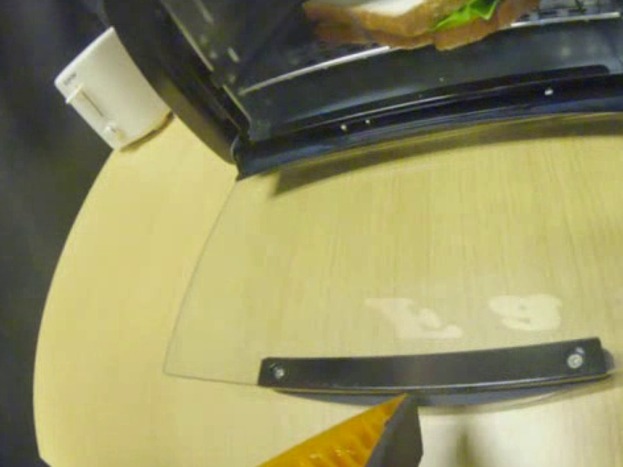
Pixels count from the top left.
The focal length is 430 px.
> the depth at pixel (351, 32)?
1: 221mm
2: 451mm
1
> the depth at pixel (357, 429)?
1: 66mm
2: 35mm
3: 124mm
3
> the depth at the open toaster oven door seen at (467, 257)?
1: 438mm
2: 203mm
2
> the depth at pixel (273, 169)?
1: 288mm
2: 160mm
1
